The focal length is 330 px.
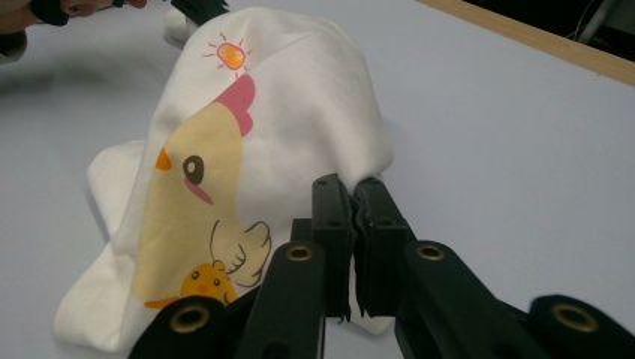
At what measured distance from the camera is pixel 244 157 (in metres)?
0.13

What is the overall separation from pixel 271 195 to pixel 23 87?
304mm

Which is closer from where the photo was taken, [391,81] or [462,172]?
[462,172]

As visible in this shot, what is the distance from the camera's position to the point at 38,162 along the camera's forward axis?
0.23m

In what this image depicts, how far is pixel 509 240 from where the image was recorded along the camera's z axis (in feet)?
0.63

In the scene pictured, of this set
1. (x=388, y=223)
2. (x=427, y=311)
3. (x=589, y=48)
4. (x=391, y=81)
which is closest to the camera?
(x=427, y=311)

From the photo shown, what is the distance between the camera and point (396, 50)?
33.7cm

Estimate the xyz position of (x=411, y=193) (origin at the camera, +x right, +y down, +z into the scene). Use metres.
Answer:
(0.062, 0.009, 0.214)

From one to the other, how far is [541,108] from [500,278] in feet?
0.59

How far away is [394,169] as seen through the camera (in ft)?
0.75

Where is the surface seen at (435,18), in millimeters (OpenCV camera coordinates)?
(141, -192, 386)

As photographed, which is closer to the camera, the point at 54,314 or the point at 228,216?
the point at 228,216

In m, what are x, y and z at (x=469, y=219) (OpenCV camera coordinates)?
(0.094, 0.025, 0.200)

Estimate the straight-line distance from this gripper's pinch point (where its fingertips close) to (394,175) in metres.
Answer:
0.12

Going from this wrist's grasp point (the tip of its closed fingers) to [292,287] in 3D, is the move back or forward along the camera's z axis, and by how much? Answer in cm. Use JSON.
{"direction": "back", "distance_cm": 5.1}

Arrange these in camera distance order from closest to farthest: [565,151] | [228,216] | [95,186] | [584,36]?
1. [228,216]
2. [95,186]
3. [565,151]
4. [584,36]

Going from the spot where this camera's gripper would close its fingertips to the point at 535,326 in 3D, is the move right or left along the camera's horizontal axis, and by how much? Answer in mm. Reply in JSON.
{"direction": "right", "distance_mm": 28}

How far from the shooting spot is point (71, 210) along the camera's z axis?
20.4cm

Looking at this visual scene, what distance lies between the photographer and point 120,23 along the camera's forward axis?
368 millimetres

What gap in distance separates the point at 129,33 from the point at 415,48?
309 mm

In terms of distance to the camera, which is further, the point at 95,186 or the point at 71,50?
the point at 71,50

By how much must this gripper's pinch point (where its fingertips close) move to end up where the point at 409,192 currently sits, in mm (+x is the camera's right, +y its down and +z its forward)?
(52, 2, 102)

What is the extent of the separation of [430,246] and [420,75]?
0.27 meters

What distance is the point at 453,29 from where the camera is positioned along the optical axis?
0.37 meters

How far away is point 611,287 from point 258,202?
0.639 feet

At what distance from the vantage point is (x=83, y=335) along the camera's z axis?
15.8 centimetres

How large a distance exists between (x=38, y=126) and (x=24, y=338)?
0.567ft
